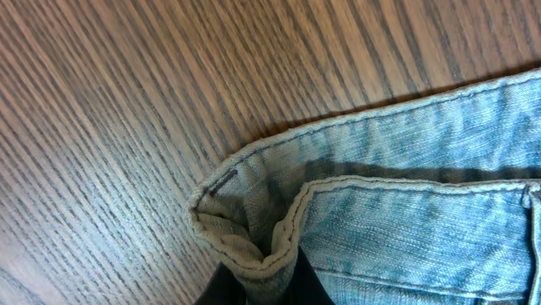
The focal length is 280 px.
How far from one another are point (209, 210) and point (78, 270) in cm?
5.6

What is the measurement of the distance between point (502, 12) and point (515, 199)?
6.2 centimetres

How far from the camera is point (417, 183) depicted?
0.311 ft

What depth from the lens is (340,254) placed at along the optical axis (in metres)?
0.100

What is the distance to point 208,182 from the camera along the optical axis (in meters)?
0.096

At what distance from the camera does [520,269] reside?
10.3 centimetres

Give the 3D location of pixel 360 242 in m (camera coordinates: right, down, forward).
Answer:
(0.032, 0.032, 0.099)

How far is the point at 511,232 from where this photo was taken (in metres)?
0.099

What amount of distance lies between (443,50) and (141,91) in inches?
3.93

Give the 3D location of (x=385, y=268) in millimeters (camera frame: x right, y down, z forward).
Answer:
(42, 42, 101)

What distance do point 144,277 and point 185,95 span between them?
0.228 feet

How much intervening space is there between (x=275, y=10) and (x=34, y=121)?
3.39 inches

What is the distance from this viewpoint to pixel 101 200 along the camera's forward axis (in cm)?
9.9

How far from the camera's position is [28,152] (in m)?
0.094

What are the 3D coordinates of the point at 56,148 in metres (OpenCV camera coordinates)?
(-0.072, -0.001, 0.094)

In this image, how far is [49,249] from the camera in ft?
0.333

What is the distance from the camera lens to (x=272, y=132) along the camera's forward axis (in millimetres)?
96

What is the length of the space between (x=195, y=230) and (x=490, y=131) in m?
0.104
